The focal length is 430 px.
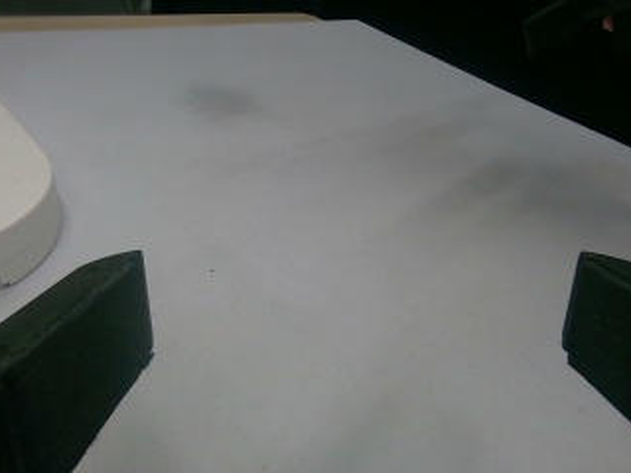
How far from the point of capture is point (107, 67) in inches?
13.62

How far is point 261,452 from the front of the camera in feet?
0.485

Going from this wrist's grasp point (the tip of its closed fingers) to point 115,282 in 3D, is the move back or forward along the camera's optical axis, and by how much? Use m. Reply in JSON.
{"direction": "back", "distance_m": 0.038}

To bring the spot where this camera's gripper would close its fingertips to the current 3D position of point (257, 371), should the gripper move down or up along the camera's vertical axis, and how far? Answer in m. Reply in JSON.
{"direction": "down", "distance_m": 0.048}

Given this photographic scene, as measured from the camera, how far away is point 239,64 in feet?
1.372

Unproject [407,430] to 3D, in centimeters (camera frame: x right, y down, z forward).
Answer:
(3.6, 7.6, 16.7)

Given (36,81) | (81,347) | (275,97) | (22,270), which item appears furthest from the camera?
(275,97)

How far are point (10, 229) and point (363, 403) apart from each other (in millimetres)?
153

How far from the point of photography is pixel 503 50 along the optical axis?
0.625 metres

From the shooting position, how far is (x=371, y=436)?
0.162m

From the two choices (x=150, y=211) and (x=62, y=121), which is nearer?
(x=150, y=211)

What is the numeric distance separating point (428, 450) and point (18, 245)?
18.0 centimetres

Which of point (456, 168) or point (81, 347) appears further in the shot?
point (456, 168)

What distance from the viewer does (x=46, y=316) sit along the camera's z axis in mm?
64

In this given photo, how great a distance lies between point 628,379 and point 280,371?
0.129 m

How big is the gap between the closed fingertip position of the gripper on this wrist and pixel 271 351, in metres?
0.084

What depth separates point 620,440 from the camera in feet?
0.616

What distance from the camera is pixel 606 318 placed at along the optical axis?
0.067m

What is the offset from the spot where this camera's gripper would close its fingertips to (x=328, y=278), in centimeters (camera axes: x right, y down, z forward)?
(-0.4, 1.5, 10.9)

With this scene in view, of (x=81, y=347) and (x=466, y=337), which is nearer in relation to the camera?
(x=81, y=347)

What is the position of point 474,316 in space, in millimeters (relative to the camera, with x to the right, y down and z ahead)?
(84, 42, 226)

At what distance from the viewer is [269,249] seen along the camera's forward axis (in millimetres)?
227

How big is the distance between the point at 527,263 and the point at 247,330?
191 mm

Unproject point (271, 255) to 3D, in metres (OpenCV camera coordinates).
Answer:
(-0.023, 0.010, 0.225)

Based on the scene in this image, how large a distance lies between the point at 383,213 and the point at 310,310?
4.05 inches

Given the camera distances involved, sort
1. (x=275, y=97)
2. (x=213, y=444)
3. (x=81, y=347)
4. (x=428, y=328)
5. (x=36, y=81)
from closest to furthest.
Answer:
1. (x=81, y=347)
2. (x=213, y=444)
3. (x=428, y=328)
4. (x=36, y=81)
5. (x=275, y=97)
